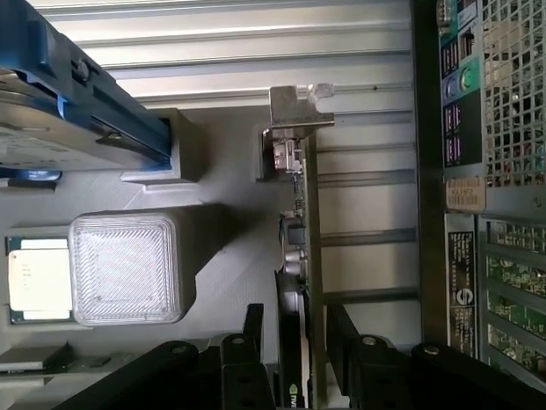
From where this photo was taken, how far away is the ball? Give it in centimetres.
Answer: Not in frame.
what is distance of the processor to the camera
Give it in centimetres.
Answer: 20.8
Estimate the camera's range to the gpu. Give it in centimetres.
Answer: 15.1
